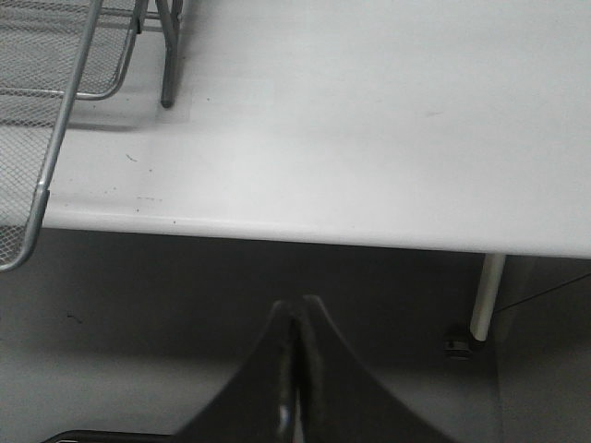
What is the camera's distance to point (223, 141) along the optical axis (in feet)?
1.323

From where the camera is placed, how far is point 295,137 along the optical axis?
1.336 feet

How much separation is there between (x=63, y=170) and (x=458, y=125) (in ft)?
1.146

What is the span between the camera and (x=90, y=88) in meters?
0.369

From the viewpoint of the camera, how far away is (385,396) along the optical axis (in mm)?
70

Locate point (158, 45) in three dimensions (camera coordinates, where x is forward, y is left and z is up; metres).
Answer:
(0.439, 0.129, 0.159)

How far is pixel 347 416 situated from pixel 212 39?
43.6cm

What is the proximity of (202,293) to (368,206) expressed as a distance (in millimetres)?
728

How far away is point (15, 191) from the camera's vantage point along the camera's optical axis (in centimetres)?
38.0

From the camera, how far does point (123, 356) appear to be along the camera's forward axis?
0.991 meters

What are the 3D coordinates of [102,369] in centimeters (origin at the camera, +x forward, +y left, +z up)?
(98.2, 40.8, -34.0)

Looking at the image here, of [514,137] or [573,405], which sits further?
[573,405]

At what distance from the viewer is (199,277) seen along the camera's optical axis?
3.454 ft

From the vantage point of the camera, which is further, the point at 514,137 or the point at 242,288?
the point at 242,288

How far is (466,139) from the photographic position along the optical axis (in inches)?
16.20

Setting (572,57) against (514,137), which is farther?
(572,57)

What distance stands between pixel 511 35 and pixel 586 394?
470mm

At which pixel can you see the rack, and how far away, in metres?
(55, 139), 0.257 metres
